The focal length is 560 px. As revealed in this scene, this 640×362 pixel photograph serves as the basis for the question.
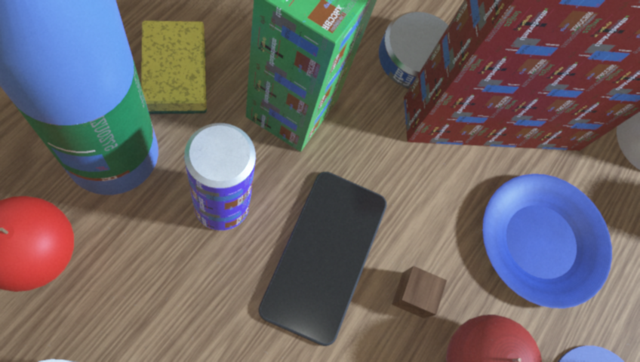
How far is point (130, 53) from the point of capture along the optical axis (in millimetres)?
392

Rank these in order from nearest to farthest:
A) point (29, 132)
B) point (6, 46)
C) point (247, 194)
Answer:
point (6, 46)
point (247, 194)
point (29, 132)

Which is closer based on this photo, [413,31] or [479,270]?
[479,270]

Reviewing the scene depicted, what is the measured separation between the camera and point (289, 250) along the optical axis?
1.732ft

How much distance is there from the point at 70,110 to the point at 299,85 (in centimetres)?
17.9

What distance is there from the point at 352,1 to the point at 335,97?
0.174 m

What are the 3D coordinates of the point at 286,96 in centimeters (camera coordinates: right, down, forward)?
(-3.0, -7.5, 49.0)

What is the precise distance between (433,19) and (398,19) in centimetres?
4.1

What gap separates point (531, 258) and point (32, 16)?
489 mm

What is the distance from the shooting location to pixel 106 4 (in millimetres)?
327

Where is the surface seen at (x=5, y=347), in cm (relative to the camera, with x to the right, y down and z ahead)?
(-26.6, 14.1, 47.1)

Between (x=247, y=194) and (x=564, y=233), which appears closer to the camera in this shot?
(x=247, y=194)

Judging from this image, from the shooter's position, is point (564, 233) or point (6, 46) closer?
point (6, 46)

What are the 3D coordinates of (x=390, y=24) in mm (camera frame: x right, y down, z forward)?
(77, -170, 605)

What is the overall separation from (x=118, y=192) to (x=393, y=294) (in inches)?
11.02

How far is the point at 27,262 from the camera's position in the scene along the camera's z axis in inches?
17.11

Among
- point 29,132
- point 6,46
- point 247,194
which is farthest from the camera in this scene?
point 29,132

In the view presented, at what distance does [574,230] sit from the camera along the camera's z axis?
0.586 metres

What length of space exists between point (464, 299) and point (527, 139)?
18.5cm

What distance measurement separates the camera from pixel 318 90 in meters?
0.452

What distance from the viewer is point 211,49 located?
0.597 meters

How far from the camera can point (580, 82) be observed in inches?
18.89

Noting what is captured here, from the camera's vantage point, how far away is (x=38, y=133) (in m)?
0.414
